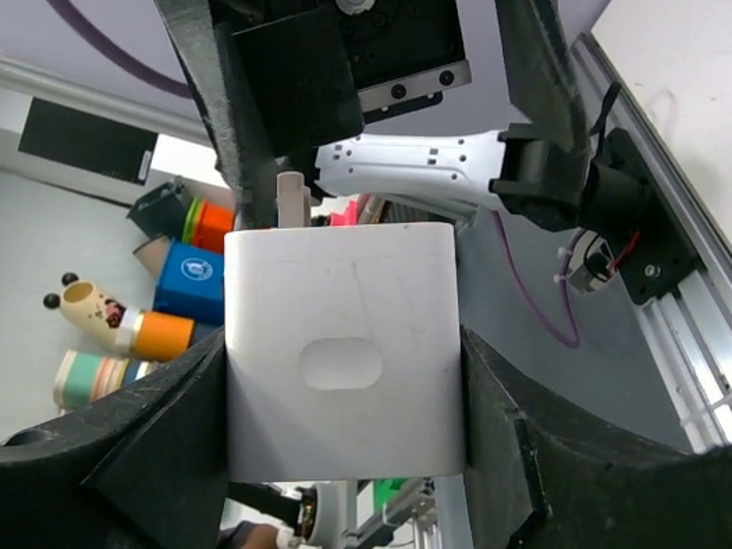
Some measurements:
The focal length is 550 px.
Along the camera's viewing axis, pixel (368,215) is 1.45 m out.
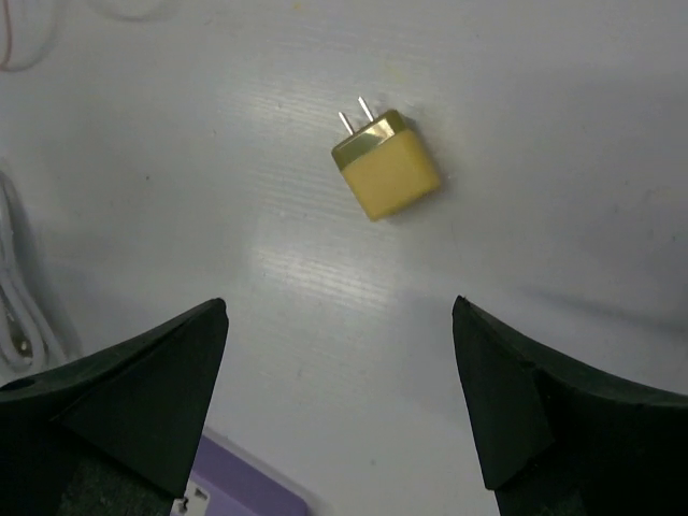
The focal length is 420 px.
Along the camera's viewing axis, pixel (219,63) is 0.26 m out.
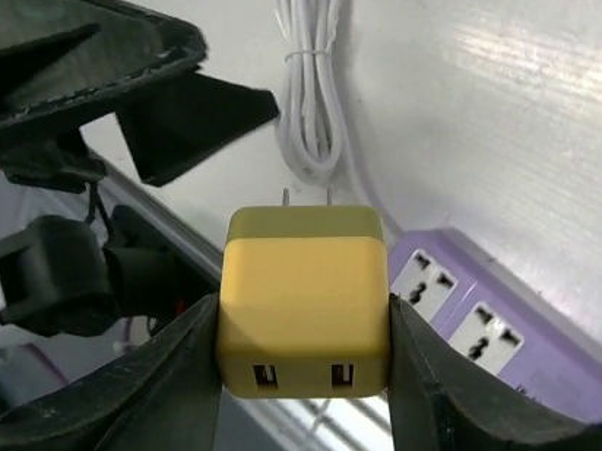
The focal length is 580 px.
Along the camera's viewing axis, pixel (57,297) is 0.42 m out.
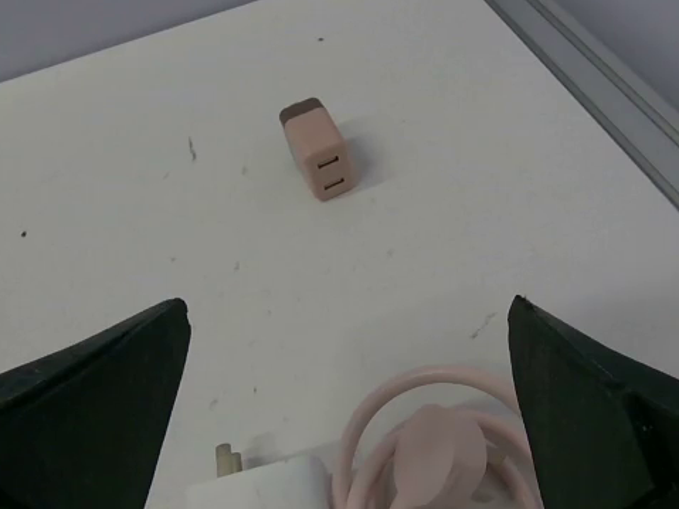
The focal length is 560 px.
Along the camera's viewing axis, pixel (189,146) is 0.38 m out.
